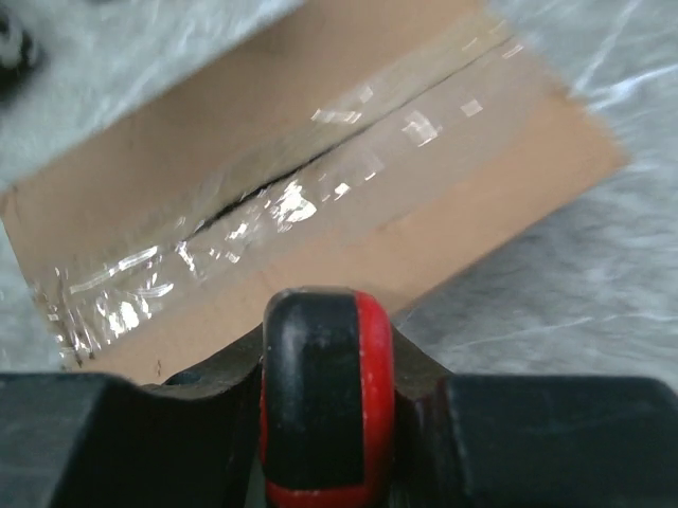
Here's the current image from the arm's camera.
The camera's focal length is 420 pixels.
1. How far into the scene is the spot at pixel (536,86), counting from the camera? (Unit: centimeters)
It's roughly 19.4 cm from the lens.
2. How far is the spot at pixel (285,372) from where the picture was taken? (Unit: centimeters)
6.7 cm or so.
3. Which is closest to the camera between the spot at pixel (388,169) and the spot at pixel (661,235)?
Looks like the spot at pixel (388,169).
